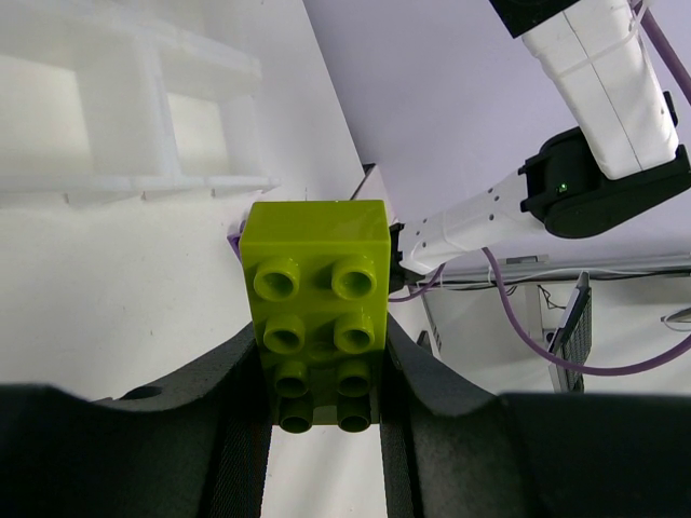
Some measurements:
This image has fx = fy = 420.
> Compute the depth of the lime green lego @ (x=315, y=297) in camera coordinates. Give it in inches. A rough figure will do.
4 inches
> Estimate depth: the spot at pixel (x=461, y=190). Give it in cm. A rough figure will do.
84 centimeters
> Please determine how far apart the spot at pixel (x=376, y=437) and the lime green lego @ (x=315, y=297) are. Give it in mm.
760 millimeters
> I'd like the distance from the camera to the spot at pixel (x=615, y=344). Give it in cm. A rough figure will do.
105 centimeters
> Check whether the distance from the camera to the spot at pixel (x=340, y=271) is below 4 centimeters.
No
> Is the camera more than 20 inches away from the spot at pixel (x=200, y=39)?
No
